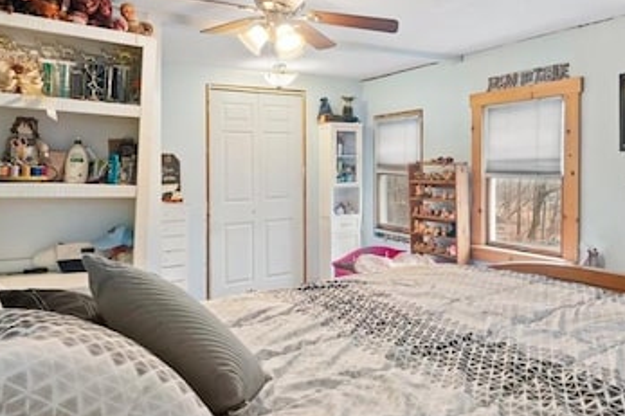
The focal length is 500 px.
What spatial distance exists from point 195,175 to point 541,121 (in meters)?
3.07

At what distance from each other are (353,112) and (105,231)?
324 cm

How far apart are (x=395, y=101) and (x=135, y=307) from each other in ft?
14.4

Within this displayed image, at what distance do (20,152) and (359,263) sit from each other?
2.87 m

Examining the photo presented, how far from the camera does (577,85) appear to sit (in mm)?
3315

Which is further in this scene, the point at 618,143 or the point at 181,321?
the point at 618,143

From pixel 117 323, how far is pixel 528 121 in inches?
140

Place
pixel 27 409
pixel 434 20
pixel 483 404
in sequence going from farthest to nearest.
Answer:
pixel 434 20, pixel 483 404, pixel 27 409

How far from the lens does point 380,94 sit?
17.3 feet

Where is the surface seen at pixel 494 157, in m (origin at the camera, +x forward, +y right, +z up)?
(4.10, 1.56, 0.43)

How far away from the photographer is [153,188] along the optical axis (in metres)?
3.18

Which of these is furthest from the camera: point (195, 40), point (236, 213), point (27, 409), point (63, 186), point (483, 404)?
point (236, 213)

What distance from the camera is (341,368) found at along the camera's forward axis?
131 cm

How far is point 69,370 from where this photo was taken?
2.49 ft

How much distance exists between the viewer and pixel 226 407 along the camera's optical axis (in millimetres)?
1068

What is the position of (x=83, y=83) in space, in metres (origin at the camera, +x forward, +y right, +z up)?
(2.81, -1.22, 0.68)

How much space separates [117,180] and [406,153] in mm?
3012

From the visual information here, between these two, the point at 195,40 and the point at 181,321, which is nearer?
the point at 181,321

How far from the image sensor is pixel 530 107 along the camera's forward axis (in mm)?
3758

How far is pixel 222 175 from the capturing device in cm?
493

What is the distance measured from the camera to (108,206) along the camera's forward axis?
119 inches

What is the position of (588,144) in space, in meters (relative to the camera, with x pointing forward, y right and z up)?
(3.33, 1.95, 0.45)
